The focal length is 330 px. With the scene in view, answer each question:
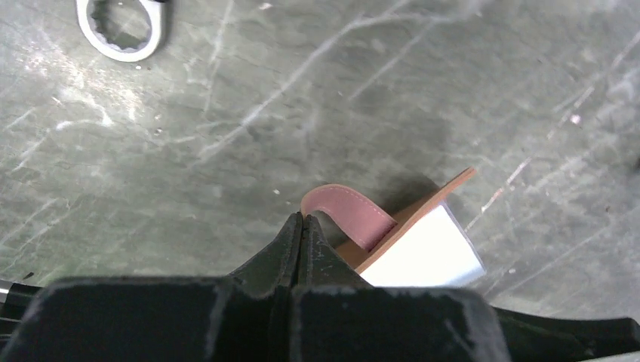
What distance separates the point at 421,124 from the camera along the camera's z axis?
0.644 ft

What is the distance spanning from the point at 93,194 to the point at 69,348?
173 millimetres

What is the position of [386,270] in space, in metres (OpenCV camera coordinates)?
(0.047, 0.061, 0.228)

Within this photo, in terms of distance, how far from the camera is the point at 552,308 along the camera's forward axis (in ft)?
1.132

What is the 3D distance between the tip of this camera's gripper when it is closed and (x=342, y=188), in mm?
59

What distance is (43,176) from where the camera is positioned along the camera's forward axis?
0.162 metres

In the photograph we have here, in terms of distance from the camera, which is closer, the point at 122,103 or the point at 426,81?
the point at 122,103

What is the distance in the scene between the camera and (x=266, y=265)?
87 millimetres

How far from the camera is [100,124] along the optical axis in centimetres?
15.6

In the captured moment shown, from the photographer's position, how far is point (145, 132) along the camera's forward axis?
162 millimetres

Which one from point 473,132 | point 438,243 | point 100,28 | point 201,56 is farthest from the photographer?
point 438,243

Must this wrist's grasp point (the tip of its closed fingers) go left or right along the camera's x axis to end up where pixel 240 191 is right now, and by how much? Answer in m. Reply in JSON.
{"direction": "left", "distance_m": 0.040}

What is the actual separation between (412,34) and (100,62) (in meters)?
0.150

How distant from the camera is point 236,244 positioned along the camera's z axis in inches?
8.24

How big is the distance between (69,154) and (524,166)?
28.2 cm

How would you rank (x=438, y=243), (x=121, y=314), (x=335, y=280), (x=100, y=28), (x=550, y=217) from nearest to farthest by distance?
(x=121, y=314) → (x=335, y=280) → (x=100, y=28) → (x=438, y=243) → (x=550, y=217)

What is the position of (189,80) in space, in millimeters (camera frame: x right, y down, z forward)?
(-62, -49, 155)

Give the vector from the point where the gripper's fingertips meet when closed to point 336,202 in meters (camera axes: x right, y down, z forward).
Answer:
(0.017, -0.005, 0.052)

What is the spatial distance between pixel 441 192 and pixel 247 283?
16.7cm

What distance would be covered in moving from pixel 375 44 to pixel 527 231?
0.689 feet

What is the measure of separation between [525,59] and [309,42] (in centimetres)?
13.0

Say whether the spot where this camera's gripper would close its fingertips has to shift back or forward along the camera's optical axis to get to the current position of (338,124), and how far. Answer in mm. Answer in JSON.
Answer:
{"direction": "forward", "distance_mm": 35}

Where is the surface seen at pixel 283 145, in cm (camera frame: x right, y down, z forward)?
(-2.0, -2.1, 18.3)

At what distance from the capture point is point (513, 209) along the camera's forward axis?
252mm

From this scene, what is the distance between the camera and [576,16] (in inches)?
7.27

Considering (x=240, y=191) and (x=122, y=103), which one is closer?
(x=122, y=103)

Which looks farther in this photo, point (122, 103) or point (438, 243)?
point (438, 243)
